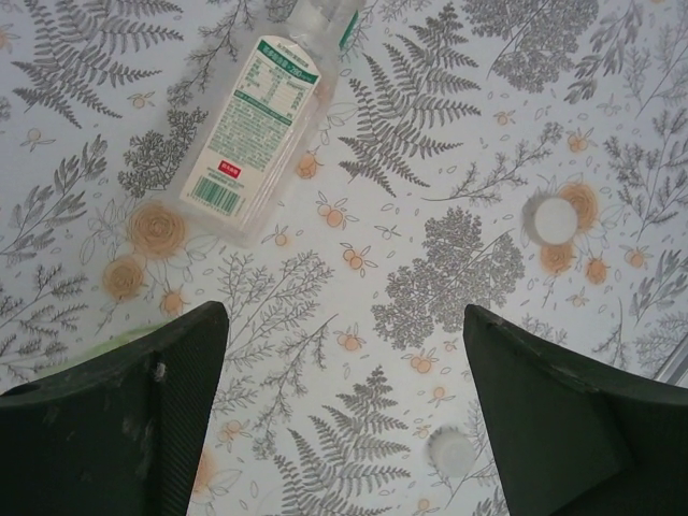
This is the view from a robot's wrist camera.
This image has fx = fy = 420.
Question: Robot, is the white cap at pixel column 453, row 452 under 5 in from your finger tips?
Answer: No

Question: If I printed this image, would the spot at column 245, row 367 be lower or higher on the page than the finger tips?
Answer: Lower

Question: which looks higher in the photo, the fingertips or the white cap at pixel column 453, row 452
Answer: The fingertips

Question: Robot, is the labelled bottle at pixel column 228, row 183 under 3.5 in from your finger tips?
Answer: No

